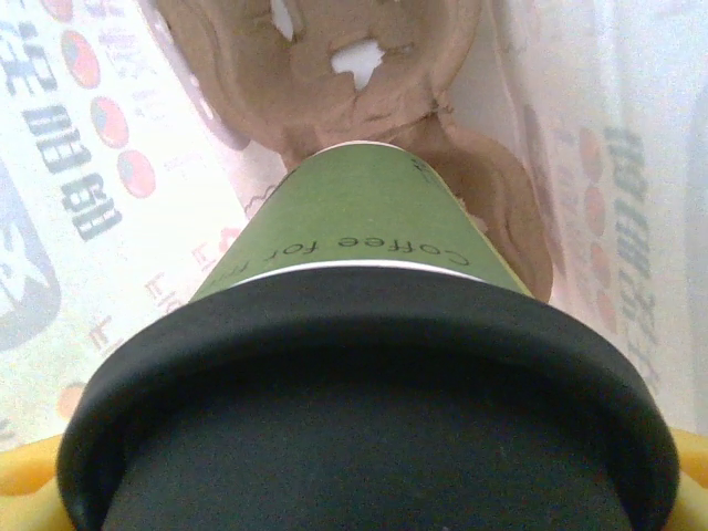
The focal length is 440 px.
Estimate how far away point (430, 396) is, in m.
0.057
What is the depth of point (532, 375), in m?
0.061
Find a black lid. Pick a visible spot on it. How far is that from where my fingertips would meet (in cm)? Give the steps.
Where the fingertips would meet: pixel (363, 431), depth ≈ 9.3 cm
Black lid: pixel (382, 345), depth ≈ 6.1 cm
Ahead = object depth − fingertip depth = 6.1 − 9.3 = -3.2 cm
Right of the fingertips ≈ 0.2 cm
Down from the fingertips ≈ -2.4 cm
Total distance = √(ahead² + right² + down²) = √((-3.2)² + 0.2² + (-2.4)²) = 4.0 cm
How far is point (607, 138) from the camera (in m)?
0.195
